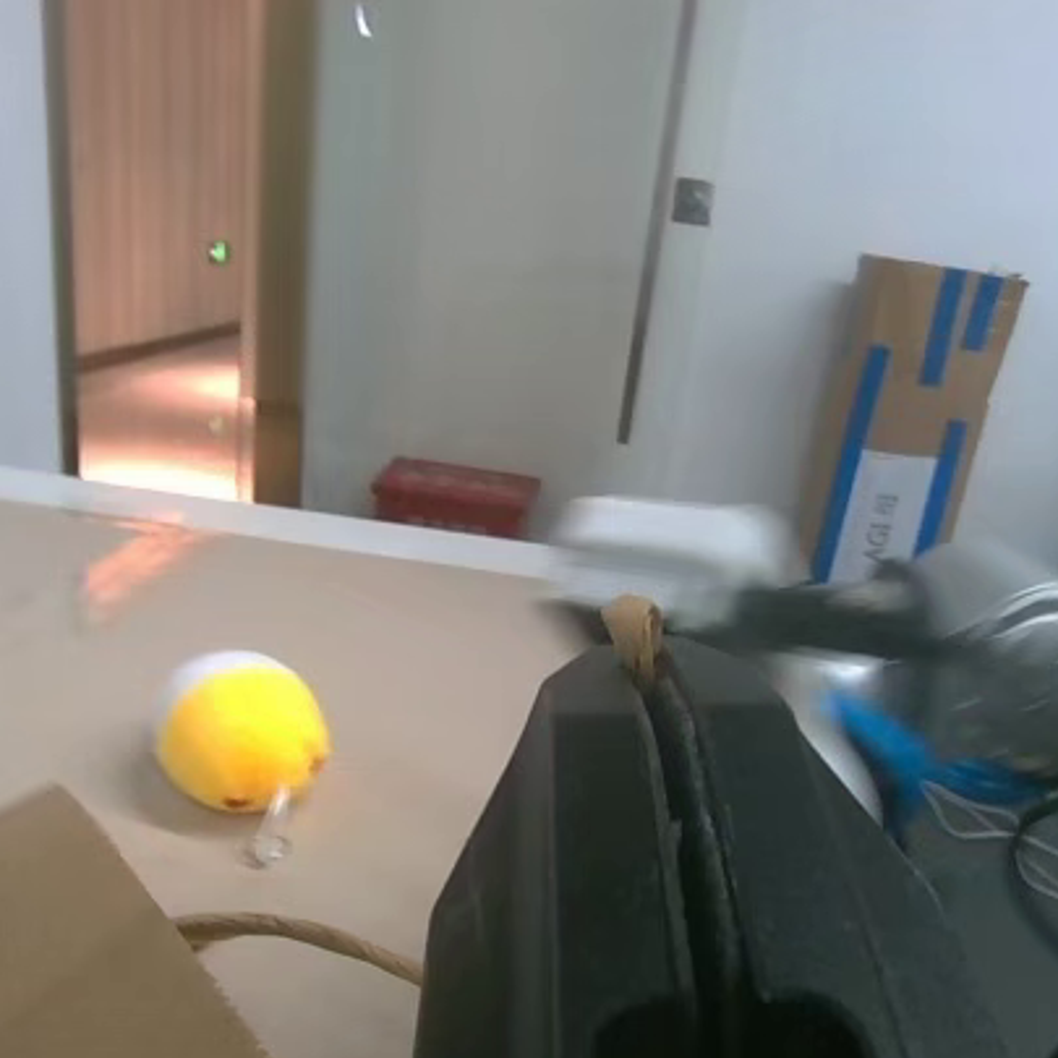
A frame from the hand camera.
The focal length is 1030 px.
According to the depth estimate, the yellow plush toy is 16.1 in from the camera.
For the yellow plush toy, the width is 2.9 in.
